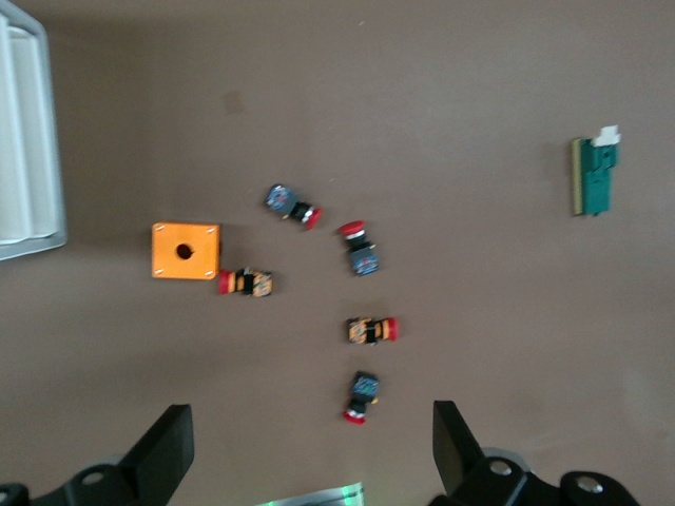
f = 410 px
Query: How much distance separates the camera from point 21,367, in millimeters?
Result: 589 millimeters
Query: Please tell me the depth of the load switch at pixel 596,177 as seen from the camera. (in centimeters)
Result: 63.6 centimeters
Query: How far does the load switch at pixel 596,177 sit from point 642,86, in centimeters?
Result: 17.7 centimeters
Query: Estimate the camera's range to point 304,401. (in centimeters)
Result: 65.7 centimeters
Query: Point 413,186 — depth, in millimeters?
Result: 629 millimeters
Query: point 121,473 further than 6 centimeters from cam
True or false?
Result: True
